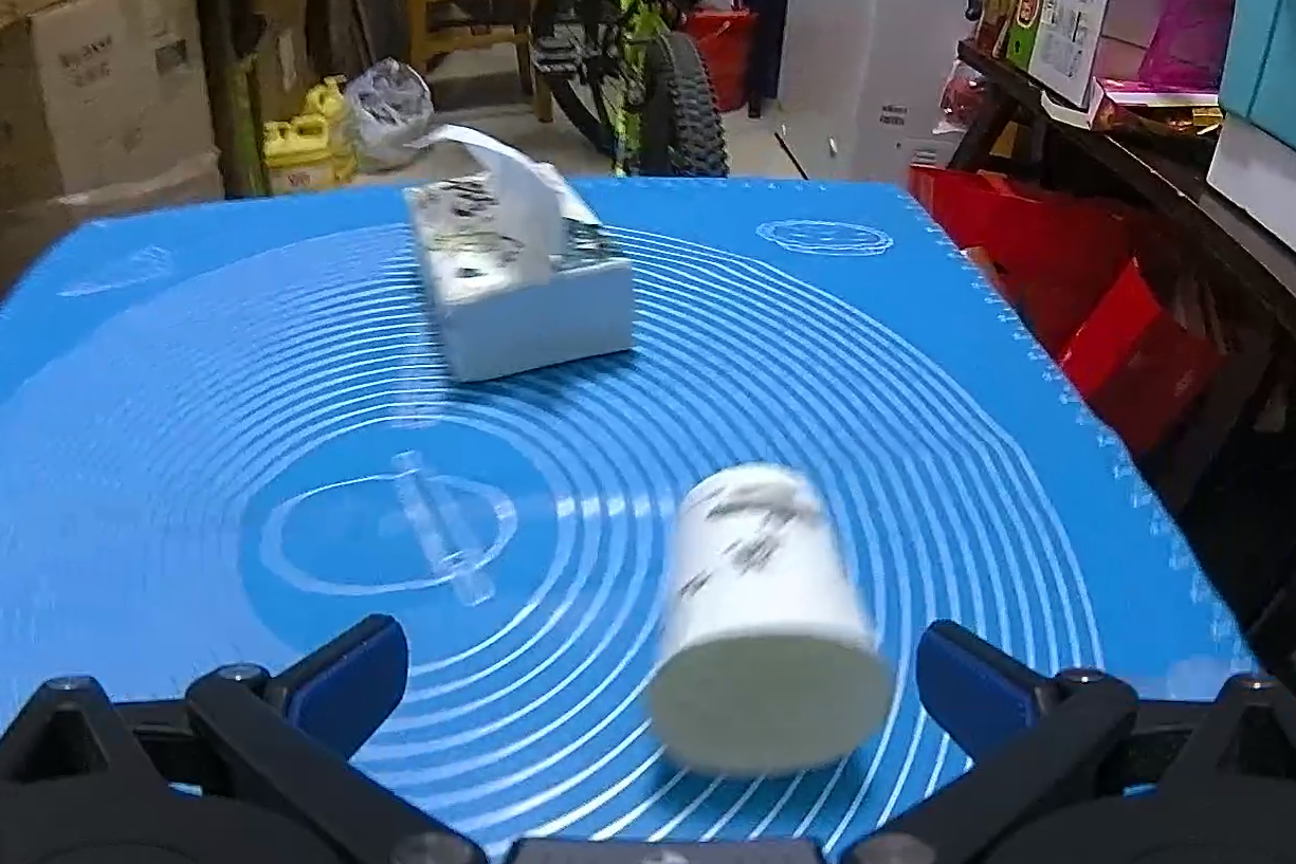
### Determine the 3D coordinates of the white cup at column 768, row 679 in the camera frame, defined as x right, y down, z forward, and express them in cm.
(2.6, 6.3, 19.8)

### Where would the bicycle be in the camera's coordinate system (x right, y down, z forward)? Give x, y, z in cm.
(-5.5, -48.9, 99.8)

